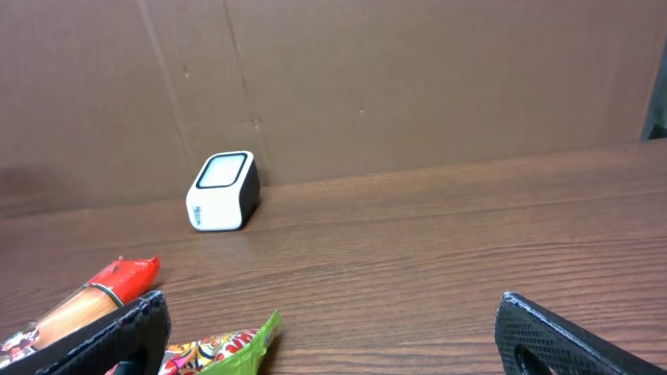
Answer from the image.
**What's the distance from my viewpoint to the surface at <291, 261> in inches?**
about 16.8 inches

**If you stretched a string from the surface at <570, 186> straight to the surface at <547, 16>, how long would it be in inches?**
about 10.4 inches

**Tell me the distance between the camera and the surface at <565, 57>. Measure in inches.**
about 21.0 inches

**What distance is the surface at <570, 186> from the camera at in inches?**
about 18.9 inches

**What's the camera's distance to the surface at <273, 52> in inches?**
about 22.1 inches

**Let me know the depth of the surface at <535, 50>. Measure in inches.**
about 21.0 inches

